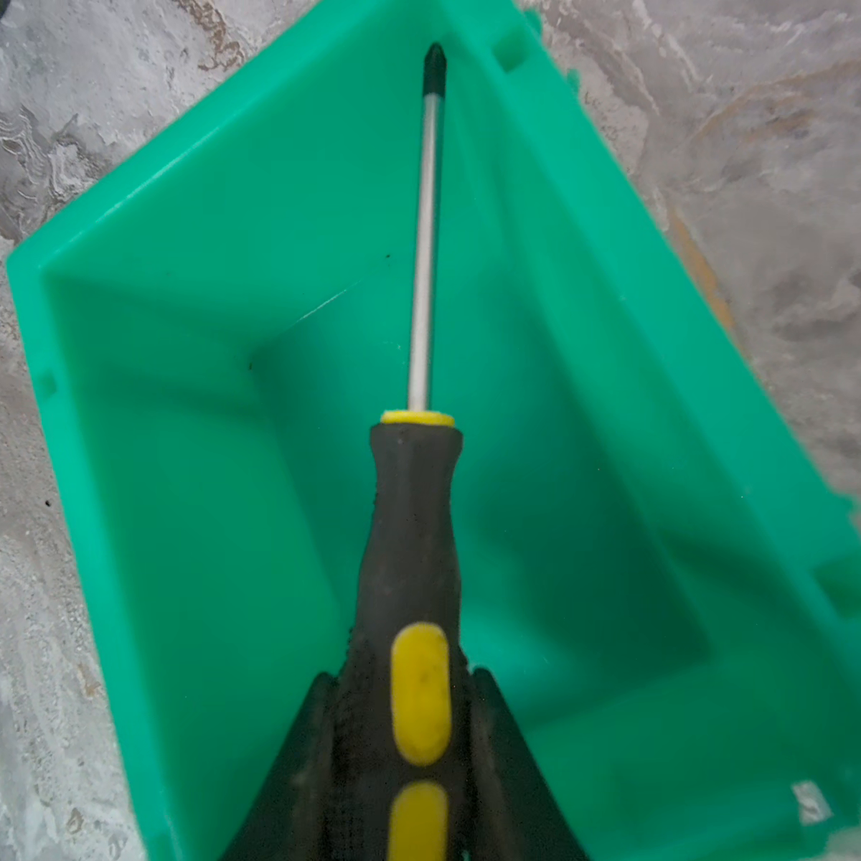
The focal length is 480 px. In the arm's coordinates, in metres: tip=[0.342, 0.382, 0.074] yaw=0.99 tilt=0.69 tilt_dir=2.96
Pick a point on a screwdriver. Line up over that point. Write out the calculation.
Screwdriver: pixel (405, 775)
Going straight down, the gripper lands at: (413, 701)
Offset right in the picture ~ 0.008 m
Offset up in the picture ~ 0.000 m
Picture right, in the arm's axes = (cos(yaw), sin(yaw)) = (cos(0.99), sin(0.99)) = (0.549, 0.836)
Picture up, in the arm's axes = (-sin(yaw), cos(yaw)) = (-0.836, 0.549)
Move = offset right * picture right + offset up * picture up = 0.008 * (0.549, 0.836) + 0.000 * (-0.836, 0.549) = (0.004, 0.007) m
Goal = tip + move = (0.342, 0.382) + (0.004, 0.007) = (0.346, 0.389) m
Distance to move = sqrt(0.004**2 + 0.007**2) = 0.008 m
Already lined up (within 0.02 m)? 0.008 < 0.02, so yes
